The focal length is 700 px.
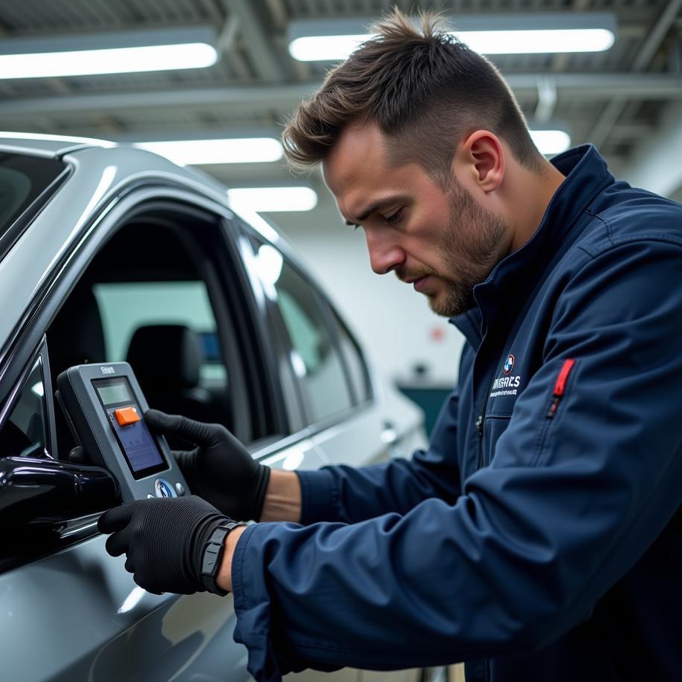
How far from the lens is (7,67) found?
459cm

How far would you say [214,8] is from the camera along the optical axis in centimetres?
482

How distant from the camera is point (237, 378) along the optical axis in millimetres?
1727

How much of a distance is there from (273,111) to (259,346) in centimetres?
578

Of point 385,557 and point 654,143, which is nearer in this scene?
point 385,557

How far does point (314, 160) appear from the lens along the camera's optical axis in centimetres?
131

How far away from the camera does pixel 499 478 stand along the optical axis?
788 mm

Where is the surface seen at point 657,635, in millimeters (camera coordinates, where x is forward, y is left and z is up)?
(954, -436, -405)

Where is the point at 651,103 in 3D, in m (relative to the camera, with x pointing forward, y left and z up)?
(7.06, -3.12, 2.38)

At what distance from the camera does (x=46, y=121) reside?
7391 mm

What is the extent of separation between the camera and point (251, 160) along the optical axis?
627 centimetres

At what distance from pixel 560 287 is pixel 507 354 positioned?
0.58ft

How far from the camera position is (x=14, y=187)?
1015mm

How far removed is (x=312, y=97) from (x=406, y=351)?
8.34 meters

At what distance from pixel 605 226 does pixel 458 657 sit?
59 cm

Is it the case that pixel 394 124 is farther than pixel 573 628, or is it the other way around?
pixel 394 124

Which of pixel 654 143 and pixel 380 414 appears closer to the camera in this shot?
pixel 380 414

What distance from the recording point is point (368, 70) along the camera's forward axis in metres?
1.26

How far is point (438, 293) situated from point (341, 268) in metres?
8.64

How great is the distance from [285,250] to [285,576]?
1.46 meters

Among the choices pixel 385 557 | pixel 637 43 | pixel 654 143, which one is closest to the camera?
pixel 385 557

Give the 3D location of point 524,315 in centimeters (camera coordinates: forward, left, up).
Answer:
(113, -30, 4)

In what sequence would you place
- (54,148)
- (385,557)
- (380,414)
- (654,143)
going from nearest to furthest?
(385,557)
(54,148)
(380,414)
(654,143)
